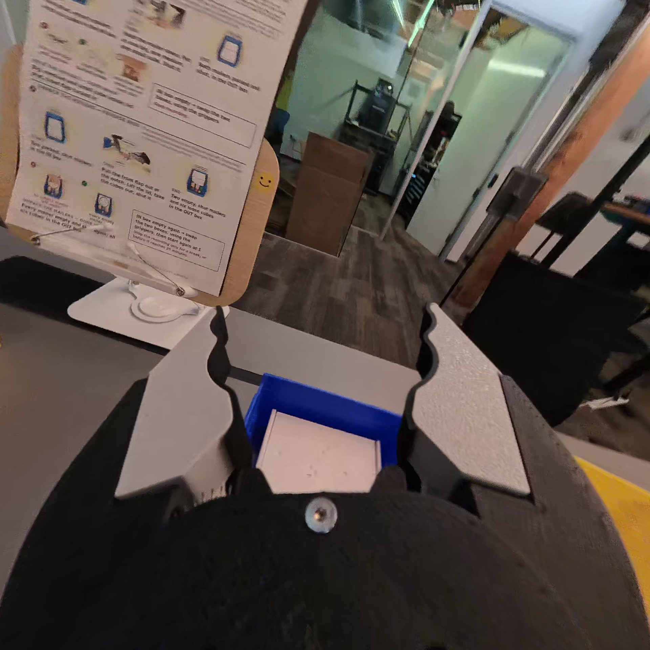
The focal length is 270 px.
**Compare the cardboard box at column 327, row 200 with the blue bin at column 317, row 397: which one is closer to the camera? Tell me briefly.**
It looks like the blue bin is nearer.

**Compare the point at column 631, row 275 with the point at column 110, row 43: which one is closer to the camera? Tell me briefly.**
It looks like the point at column 110, row 43 is nearer.

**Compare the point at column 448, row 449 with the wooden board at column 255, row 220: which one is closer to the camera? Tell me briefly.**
It looks like the point at column 448, row 449 is nearer.

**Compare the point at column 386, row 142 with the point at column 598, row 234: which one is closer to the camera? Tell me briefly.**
It looks like the point at column 598, row 234 is nearer.

